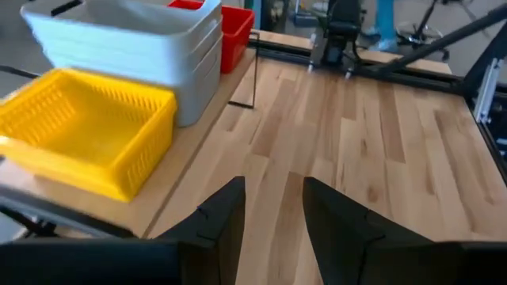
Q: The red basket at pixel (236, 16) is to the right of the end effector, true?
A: Nope
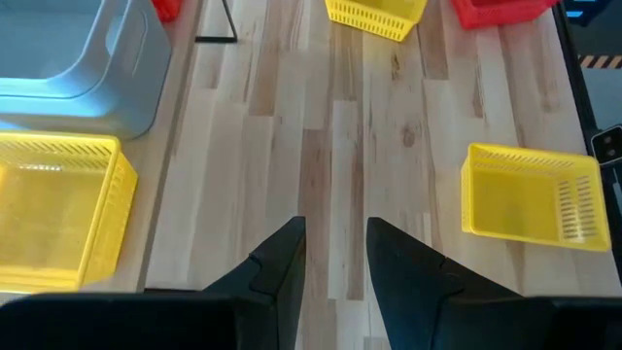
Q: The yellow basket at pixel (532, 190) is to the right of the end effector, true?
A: Yep
